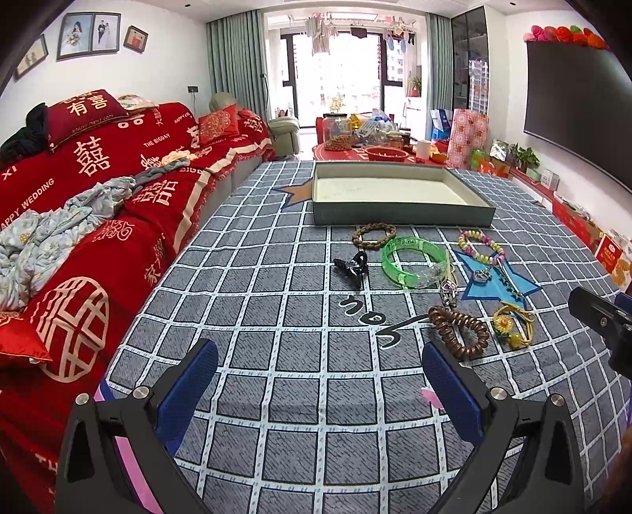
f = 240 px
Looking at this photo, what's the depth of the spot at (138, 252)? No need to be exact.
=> 64 centimeters
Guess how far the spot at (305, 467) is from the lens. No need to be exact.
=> 11 centimeters
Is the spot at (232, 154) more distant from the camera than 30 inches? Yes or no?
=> yes
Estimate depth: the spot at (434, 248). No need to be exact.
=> 27 centimeters
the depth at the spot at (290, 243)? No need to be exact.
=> 30 centimeters
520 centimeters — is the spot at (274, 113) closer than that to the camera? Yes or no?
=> yes
